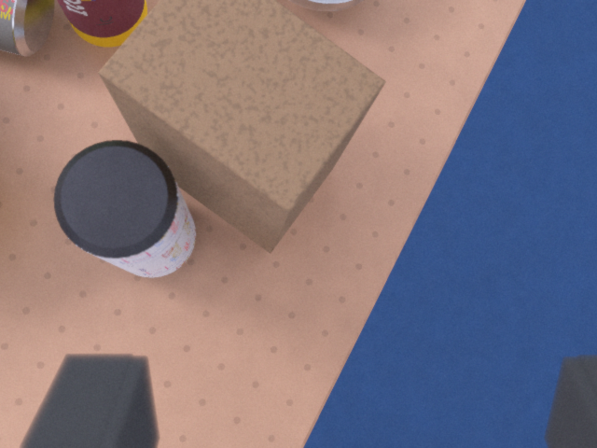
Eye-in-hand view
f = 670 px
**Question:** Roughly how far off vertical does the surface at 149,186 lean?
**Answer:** About 90 deg

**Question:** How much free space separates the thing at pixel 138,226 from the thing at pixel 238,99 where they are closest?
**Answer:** About 0.008 m

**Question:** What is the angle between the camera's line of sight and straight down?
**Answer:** About 10 deg

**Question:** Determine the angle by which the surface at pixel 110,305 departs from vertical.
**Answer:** About 90 deg

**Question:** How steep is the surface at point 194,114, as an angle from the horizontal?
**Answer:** About 0 deg

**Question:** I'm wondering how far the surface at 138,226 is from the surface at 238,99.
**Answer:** About 0.071 m

